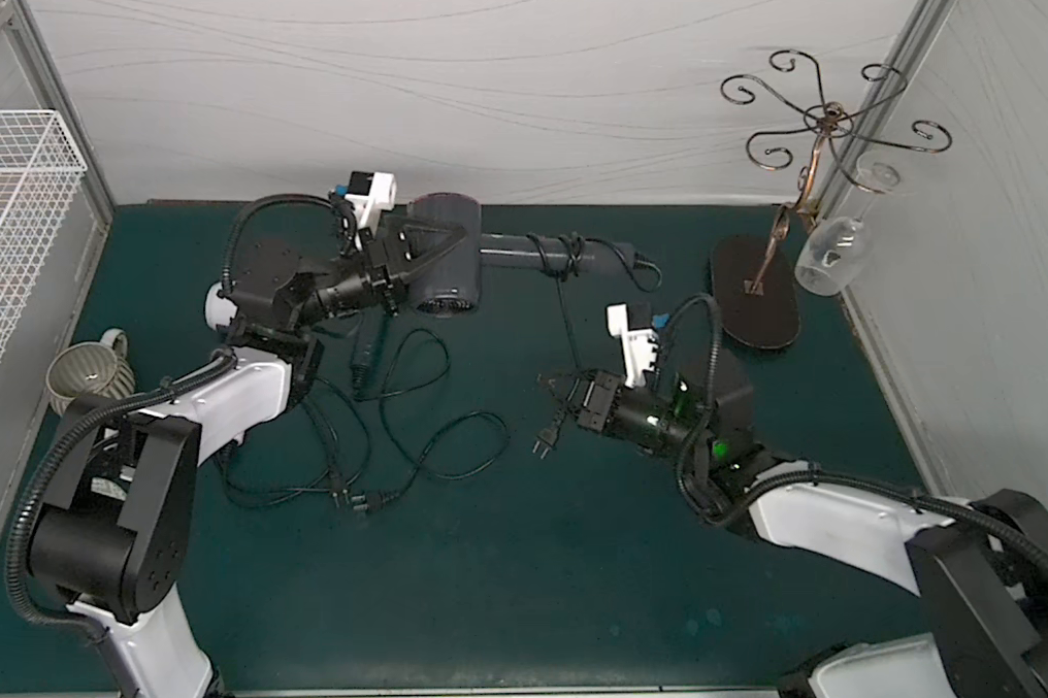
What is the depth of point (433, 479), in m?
0.948
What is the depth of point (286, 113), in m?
1.152
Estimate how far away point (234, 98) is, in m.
1.116
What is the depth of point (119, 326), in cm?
100.5
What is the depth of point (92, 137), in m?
1.158
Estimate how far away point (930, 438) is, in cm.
103.5
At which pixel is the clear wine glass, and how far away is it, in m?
(832, 251), 0.870 m
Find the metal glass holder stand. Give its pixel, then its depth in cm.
(822, 125), 89.8 cm
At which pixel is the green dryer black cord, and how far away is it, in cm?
(506, 428), 96.9 cm
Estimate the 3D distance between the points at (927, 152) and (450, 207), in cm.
55.4
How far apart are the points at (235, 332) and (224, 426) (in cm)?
15.2
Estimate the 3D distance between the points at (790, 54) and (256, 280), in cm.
72.9
